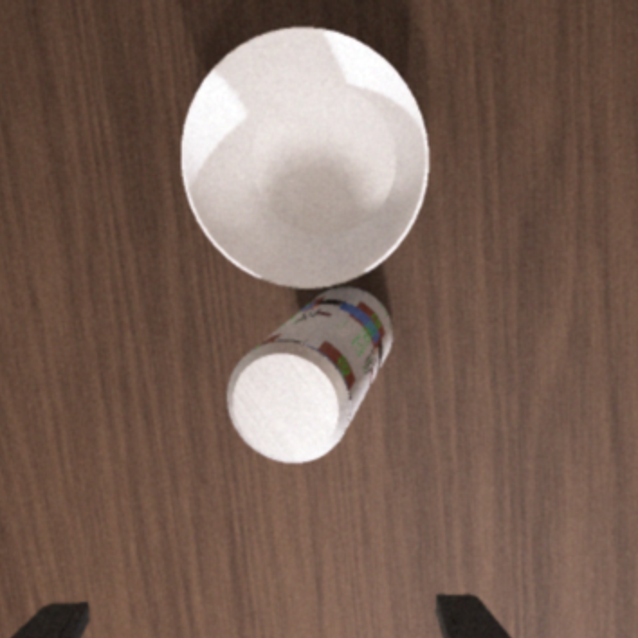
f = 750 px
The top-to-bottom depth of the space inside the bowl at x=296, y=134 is 4.6 centimeters.
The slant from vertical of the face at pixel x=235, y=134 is 32°.
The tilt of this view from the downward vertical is 19°.
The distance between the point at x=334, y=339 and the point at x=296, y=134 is 14.0 centimeters.
